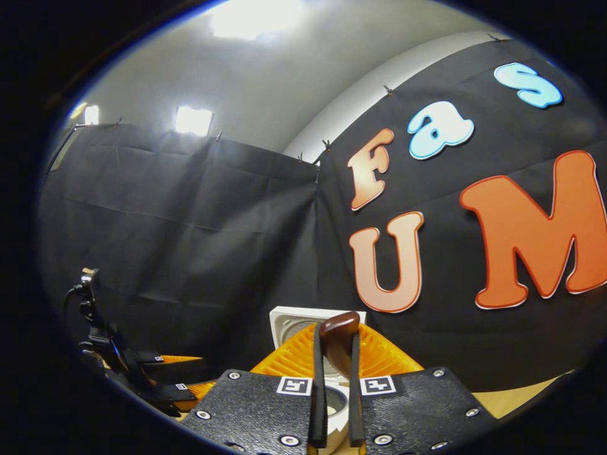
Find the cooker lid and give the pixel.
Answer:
[289, 319]

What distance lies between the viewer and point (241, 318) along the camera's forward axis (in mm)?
807

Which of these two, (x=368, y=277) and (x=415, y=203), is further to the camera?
(x=368, y=277)

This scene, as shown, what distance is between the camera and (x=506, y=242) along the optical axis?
23.6 centimetres

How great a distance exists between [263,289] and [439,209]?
84.0cm

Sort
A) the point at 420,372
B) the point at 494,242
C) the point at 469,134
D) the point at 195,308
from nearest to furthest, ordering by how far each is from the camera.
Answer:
the point at 420,372
the point at 494,242
the point at 469,134
the point at 195,308

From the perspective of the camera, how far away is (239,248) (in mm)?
937

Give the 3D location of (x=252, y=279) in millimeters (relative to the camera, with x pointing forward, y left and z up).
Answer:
(920, 249, -275)

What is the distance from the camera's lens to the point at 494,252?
0.256m

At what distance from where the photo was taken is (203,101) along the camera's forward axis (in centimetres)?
138.4

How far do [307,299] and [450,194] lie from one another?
86.9cm

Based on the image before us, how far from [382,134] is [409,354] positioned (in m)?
0.854

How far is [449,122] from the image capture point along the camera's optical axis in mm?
375

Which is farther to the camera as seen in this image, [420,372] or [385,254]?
[385,254]

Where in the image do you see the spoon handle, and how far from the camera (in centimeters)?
(339,328), 10.7 centimeters

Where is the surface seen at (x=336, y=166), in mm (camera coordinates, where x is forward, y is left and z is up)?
(999, -161, 361)

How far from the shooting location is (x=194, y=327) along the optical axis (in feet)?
2.267

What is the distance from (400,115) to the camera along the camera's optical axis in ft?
1.881

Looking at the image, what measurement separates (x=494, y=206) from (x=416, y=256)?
23.7 centimetres
